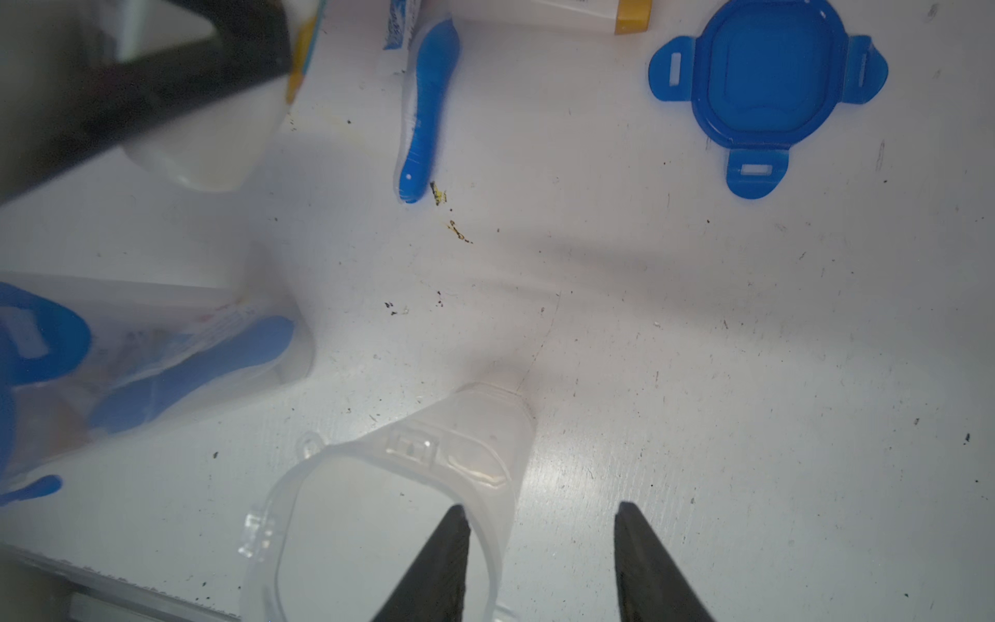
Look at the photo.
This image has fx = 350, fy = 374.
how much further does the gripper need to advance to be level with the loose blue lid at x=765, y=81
6.8 in
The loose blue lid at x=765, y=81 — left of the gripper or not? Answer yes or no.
no
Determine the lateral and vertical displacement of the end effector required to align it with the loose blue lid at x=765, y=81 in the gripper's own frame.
right: 5.2 in / up: 4.6 in
